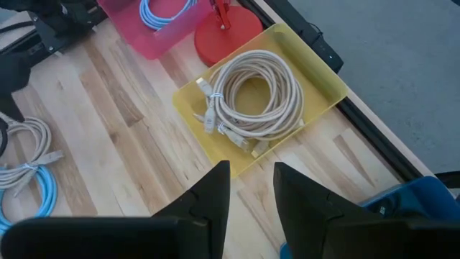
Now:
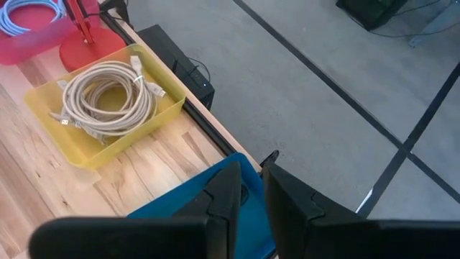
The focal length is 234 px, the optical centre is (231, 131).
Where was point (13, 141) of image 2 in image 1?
[162, 139]
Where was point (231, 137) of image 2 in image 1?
[403, 145]
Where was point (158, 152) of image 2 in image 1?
[304, 159]
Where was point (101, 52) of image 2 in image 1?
[235, 37]
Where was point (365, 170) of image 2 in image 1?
out of view
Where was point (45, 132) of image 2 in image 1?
[188, 130]
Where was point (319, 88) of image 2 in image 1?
out of view
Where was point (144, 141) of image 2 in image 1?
[288, 145]
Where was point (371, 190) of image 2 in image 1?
out of view
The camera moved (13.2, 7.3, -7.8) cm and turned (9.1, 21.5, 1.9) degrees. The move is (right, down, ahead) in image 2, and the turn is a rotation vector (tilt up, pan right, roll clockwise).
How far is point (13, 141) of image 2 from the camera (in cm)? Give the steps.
In image 1: (162, 139)
Lens distortion: small
With the camera's turn undone = (162, 139) rotated by (-9.1, -21.5, -1.9) degrees = (47, 188)
Shift in y = 188 − 141 = 47 px
Pixels from centre = 188 − 131 = 57 px
Depth = (focal length × move down − pixels from centre × move ahead) ÷ shift = (234 × 7.3 − 57 × (-7.8)) ÷ 47 = (1708.2 − (-444.6)) ÷ 47 = 2152.8 ÷ 47 = 45.8 cm
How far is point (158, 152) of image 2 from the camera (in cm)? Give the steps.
In image 1: (304, 159)
Lens distortion: small
With the camera's turn undone = (304, 159) rotated by (-9.1, -21.5, -1.9) degrees = (216, 195)
Shift in x = 216 − 158 = 58 px
Pixels from centre = 216 − 231 = -15 px
Depth = (focal length × move right − pixels from centre × move ahead) ÷ shift = (234 × 13.2 − (-15) × (-7.8)) ÷ 58 = (3088.8 − 117) ÷ 58 = 2971.8 ÷ 58 = 51.2 cm
